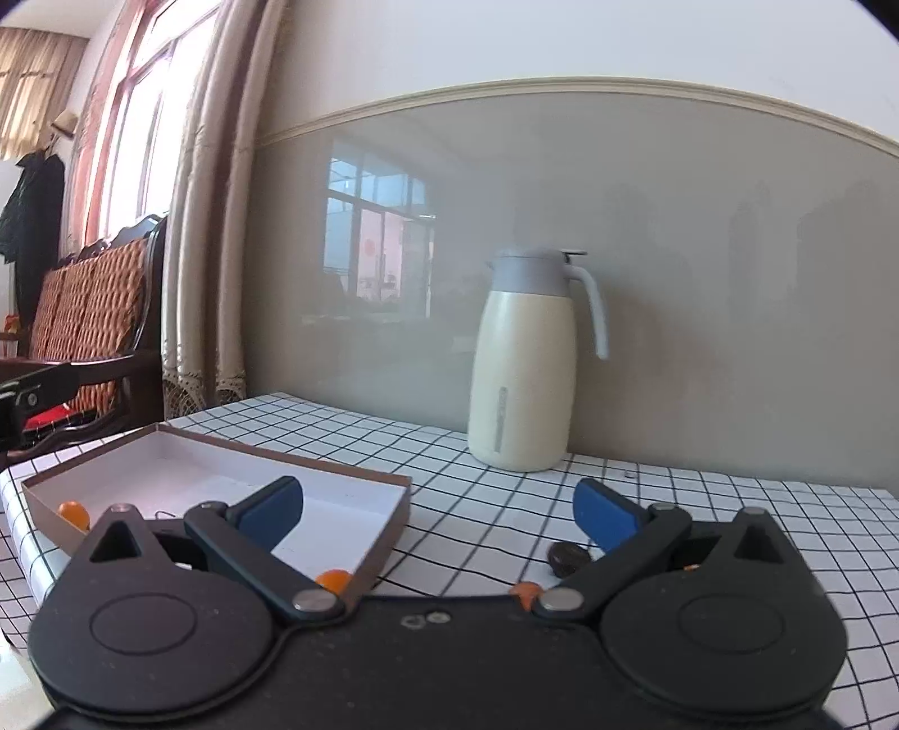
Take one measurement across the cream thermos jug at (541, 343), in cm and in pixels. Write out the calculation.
True size ≈ 26.5 cm
Endpoints: (528, 470), (552, 250)
Apparent size = √((552 − 528)² + (470 − 250)²) = 221 px
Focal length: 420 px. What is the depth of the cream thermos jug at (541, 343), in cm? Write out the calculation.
Depth = focal length × true size / apparent size = 420 × 26.5 / 221 = 50.4 cm
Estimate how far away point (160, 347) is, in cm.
79.5
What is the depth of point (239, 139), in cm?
66.9
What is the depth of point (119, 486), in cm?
34.5
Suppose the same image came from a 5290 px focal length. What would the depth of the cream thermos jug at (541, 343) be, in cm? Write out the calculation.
Depth = focal length × true size / apparent size = 5290 × 26.5 / 221 = 634.3 cm
